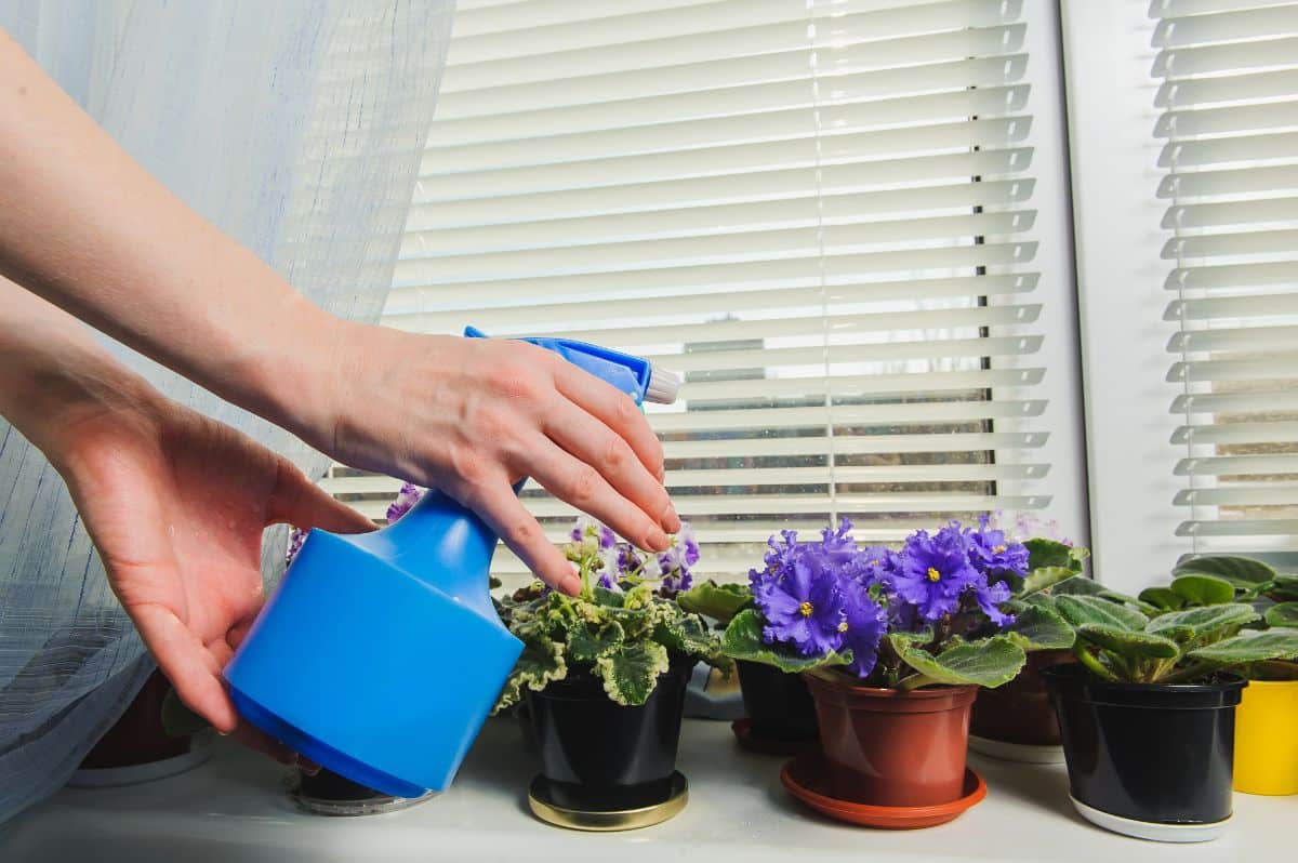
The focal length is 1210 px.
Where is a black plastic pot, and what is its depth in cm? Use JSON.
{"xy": [1148, 745], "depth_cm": 65.0}
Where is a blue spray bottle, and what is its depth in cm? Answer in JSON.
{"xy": [396, 631], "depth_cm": 46.3}
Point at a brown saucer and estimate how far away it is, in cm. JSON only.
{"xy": [869, 813], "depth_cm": 67.3}
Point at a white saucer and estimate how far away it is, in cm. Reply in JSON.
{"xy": [1151, 826], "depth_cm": 65.4}
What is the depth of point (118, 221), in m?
0.46
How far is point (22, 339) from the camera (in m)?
0.56
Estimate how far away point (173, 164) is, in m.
0.75
